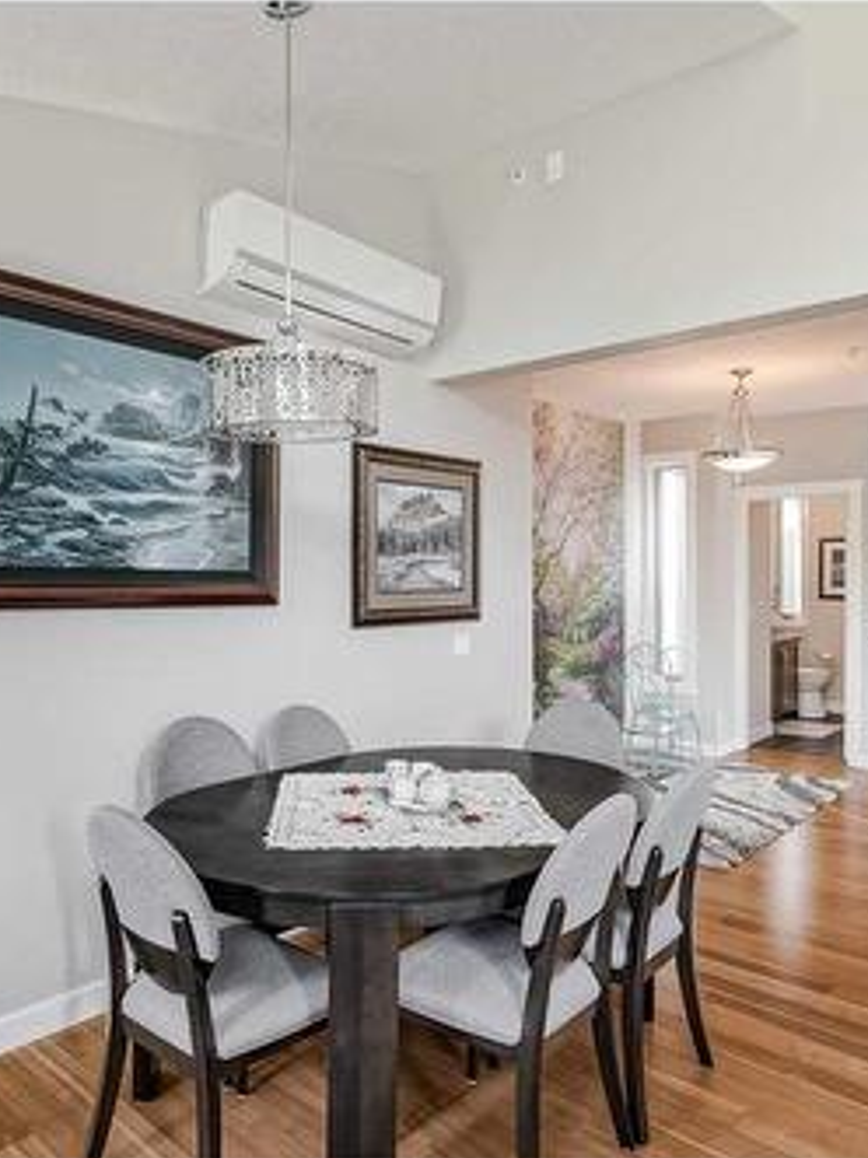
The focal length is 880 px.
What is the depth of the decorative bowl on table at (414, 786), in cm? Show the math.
Endpoints: (384, 786), (452, 786)
Actual size ~ 17.9 cm
Size in the image = 452 - 384 = 68 px
Depth = focal length * actual size / size in the image = 880 * 17.9 / 68 = 231.6 cm
